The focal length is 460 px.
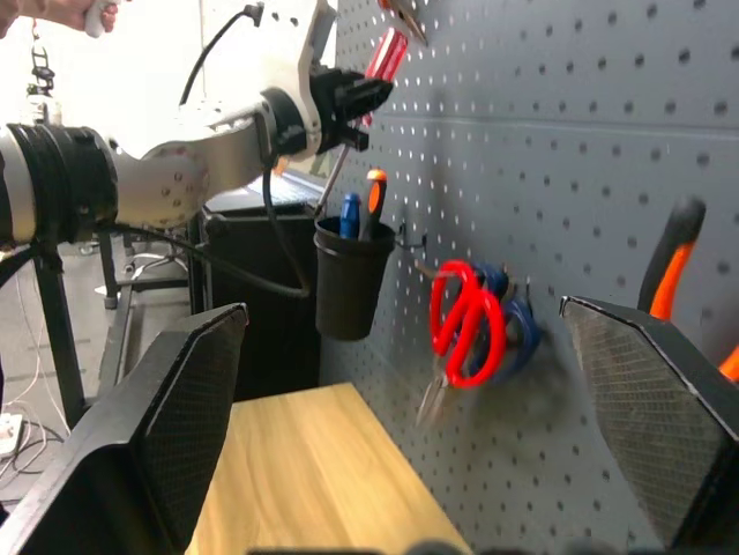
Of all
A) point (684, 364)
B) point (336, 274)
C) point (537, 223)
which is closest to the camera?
point (684, 364)

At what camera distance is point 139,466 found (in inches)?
2.39

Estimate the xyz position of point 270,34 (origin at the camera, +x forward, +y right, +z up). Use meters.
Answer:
(0.335, -0.069, 0.181)

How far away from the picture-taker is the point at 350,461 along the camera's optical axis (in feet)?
1.733

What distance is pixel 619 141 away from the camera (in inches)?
9.99

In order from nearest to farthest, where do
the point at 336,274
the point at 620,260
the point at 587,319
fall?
the point at 587,319, the point at 620,260, the point at 336,274

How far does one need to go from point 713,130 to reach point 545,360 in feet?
0.548

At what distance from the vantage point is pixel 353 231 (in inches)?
18.96

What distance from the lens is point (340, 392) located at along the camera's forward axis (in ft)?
2.179

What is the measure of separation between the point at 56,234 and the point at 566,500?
36.2cm

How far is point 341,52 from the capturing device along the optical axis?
63.7cm

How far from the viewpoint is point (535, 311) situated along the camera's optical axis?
316mm

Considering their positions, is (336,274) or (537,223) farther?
(336,274)

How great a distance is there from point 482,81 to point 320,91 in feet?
0.422

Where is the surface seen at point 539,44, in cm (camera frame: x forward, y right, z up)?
(30.4, 11.9, 15.8)

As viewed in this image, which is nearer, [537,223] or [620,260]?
[620,260]

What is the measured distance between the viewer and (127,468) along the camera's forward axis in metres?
0.061

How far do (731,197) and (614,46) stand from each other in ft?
0.358

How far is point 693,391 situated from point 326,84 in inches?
13.68

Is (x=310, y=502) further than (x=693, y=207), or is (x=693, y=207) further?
(x=310, y=502)

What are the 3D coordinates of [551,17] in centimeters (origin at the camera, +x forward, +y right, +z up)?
(29.4, 12.3, 17.0)

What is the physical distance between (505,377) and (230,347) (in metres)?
0.299

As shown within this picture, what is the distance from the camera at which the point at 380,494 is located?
482mm
